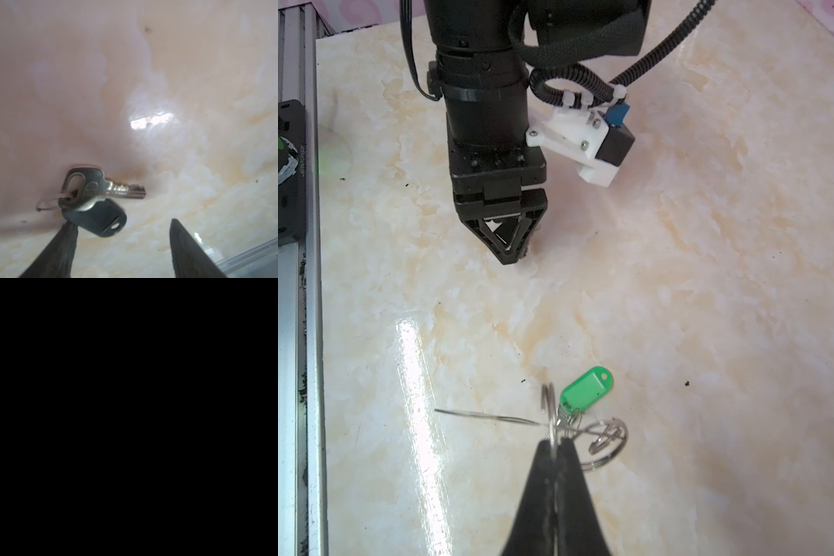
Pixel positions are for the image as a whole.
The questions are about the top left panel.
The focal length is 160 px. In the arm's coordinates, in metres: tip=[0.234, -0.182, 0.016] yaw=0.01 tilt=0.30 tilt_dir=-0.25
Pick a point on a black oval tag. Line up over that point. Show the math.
Black oval tag: pixel (98, 219)
Where the gripper would land: (117, 219)
Gap right in the picture ≈ -0.012 m
Gap up in the picture ≈ 0.005 m
Picture right, in the arm's axes = (cos(yaw), sin(yaw)) = (cos(0.01), sin(0.01)) = (1.000, 0.010)
Picture up, in the arm's axes = (-sin(yaw), cos(yaw)) = (-0.010, 1.000)
Move = gap right × picture right + gap up × picture up = -0.012 × (1.000, 0.010) + 0.005 × (-0.010, 1.000) = (-0.012, 0.005) m
Goal = tip + move = (0.234, -0.182) + (-0.012, 0.005) = (0.222, -0.177) m
Length of the move = √((-0.012)² + 0.005²) = 0.013 m
Lined up to begin with (within 0.02 m)? 0.013 < 0.02, so yes
